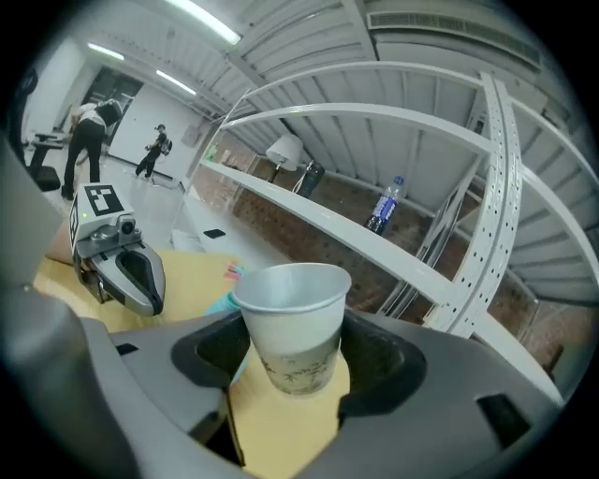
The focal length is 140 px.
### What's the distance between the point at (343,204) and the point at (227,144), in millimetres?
~2824 millimetres

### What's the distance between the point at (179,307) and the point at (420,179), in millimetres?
~957 millimetres

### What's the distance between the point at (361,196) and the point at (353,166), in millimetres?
~248 millimetres

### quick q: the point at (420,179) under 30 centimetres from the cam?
no

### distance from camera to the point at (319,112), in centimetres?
It's about 46.9 centimetres away.

